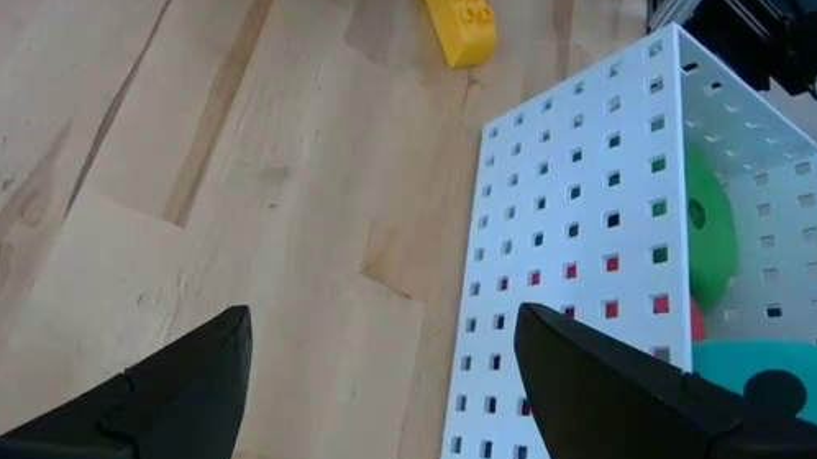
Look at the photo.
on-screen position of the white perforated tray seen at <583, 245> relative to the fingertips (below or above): above
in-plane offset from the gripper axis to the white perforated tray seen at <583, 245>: right: 9.7 centimetres and down: 3.0 centimetres
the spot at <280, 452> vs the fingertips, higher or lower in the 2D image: lower
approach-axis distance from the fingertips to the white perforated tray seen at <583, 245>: 12.4 centimetres
